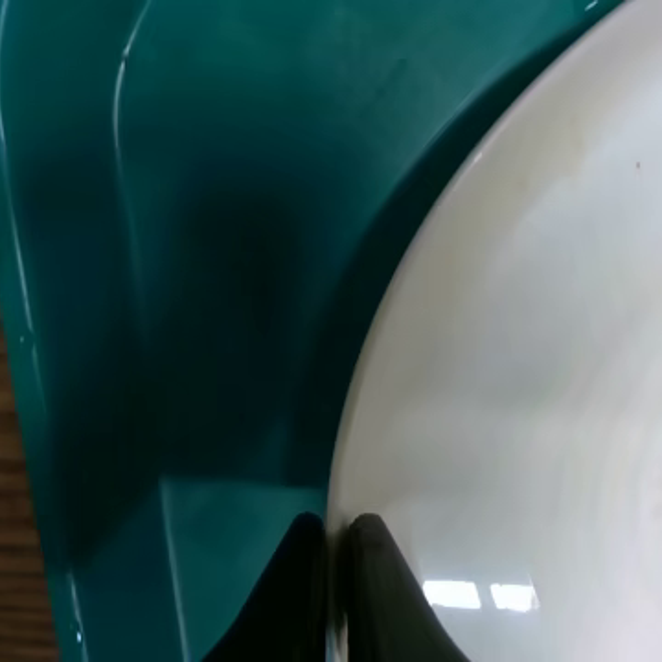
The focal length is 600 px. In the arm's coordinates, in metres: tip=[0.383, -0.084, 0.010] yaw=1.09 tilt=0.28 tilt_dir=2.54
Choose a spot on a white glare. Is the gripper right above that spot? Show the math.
White glare: at (447, 594)
Going straight down, the gripper lands at: (328, 500)
Offset right in the image ≈ 0.020 m
Offset up in the image ≈ -0.011 m
Image right, in the arm's axes = (cos(yaw), sin(yaw)) = (cos(1.09), sin(1.09)) = (0.462, 0.887)
Image up, in the arm's axes = (-sin(yaw), cos(yaw)) = (-0.887, 0.462)
Move = offset right · image right + offset up · image up = 0.020 · (0.462, 0.887) + (-0.011) · (-0.887, 0.462) = (0.019, 0.013) m
New position = tip + move = (0.383, -0.084) + (0.019, 0.013) = (0.402, -0.071) m
Length of the move = √(0.019² + 0.013²) = 0.023 m
Lined up (within 0.02 m)? 0.023 ≥ 0.02, so no
